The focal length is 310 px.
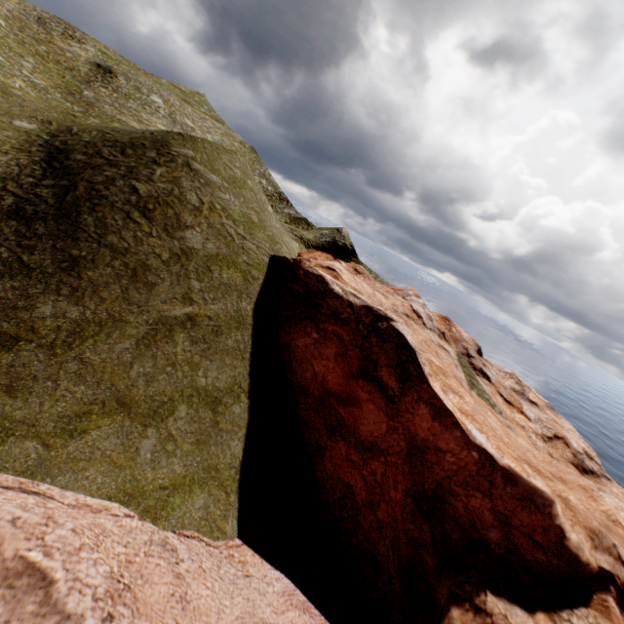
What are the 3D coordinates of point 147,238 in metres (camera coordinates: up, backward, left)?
(3.78, -16.00, 8.43)

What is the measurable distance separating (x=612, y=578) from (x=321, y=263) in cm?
2422

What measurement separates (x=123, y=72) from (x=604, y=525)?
69017 millimetres

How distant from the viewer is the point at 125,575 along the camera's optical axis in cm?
898

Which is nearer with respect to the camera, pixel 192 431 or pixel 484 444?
pixel 192 431

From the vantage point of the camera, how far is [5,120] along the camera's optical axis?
1955 cm

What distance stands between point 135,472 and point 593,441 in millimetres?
102704

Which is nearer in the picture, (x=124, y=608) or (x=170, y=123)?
(x=124, y=608)

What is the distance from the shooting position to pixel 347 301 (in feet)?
62.6

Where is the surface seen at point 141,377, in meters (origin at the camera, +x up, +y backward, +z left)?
(-2.79, -13.22, 7.21)

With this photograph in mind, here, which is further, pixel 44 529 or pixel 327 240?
pixel 327 240

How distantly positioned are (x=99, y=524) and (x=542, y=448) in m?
34.2

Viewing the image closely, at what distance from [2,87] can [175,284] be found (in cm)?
2451

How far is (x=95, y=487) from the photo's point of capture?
416 inches

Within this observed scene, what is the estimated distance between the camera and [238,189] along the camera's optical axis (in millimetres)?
21844

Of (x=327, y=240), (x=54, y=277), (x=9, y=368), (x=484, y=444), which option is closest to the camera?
(x=9, y=368)

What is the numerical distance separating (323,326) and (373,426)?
6245 mm

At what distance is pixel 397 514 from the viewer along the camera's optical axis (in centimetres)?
1459

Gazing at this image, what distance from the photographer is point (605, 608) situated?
15.8 metres

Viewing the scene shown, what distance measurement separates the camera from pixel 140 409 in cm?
1270

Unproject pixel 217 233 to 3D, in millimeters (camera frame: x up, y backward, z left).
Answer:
(4701, -18688, 5635)

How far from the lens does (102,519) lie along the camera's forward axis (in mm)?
9906

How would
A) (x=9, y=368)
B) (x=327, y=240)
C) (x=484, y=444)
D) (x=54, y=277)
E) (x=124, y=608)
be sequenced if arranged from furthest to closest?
(x=327, y=240), (x=484, y=444), (x=54, y=277), (x=9, y=368), (x=124, y=608)
